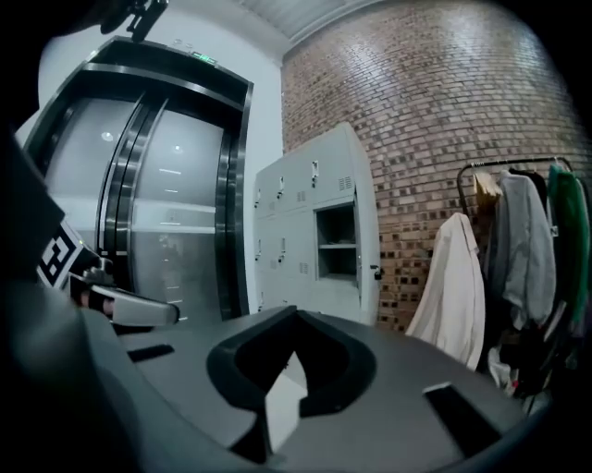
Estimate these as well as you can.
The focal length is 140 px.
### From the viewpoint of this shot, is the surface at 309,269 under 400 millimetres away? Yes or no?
no

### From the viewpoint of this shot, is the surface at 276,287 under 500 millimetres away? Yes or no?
no

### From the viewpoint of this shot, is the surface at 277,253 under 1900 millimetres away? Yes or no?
yes

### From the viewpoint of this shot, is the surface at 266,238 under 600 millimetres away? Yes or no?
no

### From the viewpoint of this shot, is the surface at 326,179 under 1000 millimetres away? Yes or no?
yes

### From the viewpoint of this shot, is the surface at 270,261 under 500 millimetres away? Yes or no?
no

